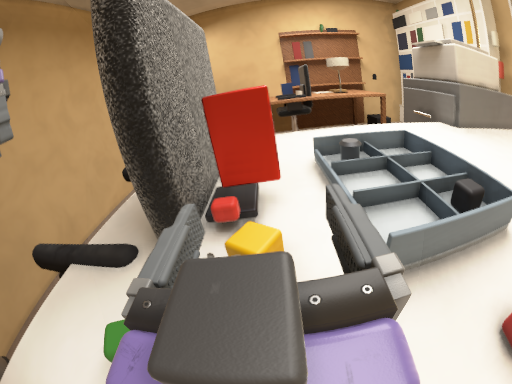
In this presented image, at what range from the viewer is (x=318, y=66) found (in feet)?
11.372

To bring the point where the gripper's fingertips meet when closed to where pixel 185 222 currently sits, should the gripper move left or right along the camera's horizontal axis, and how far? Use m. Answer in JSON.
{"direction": "left", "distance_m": 0.050}

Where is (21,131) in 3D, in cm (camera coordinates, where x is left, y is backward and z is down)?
(200.6, -100.8, -51.8)

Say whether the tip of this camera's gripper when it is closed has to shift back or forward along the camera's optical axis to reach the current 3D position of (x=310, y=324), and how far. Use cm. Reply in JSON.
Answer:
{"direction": "back", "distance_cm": 10.4}

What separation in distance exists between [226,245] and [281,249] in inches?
2.48

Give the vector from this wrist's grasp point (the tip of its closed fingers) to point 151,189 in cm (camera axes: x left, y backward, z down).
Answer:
(14.6, -11.3, -1.7)

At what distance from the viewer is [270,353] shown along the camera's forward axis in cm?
3.1

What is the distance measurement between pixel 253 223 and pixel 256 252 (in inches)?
1.97

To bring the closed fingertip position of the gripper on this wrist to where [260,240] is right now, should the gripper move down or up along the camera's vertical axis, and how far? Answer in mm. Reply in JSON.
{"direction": "down", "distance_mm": 37}

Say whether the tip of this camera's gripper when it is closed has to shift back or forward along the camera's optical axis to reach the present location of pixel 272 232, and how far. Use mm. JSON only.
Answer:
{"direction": "forward", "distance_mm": 75}

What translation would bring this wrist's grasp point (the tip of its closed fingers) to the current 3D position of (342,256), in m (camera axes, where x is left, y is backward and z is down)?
(-0.046, 0.043, 0.024)

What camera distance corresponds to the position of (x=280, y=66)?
3535 mm

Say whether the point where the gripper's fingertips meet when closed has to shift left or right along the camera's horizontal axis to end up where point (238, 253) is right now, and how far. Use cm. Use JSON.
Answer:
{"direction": "left", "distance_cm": 2.2}

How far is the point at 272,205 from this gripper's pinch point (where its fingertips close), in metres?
0.222

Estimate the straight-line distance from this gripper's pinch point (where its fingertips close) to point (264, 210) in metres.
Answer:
0.211

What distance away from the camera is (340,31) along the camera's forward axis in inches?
121.58

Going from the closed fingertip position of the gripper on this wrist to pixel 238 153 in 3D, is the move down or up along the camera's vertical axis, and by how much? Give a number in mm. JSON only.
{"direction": "up", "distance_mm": 76}

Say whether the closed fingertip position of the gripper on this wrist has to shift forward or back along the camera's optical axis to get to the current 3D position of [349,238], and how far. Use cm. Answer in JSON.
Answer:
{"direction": "back", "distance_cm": 6.1}

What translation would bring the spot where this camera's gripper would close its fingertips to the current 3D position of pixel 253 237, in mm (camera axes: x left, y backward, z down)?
(7, -73, 35)

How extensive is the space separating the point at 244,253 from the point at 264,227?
0.042 metres
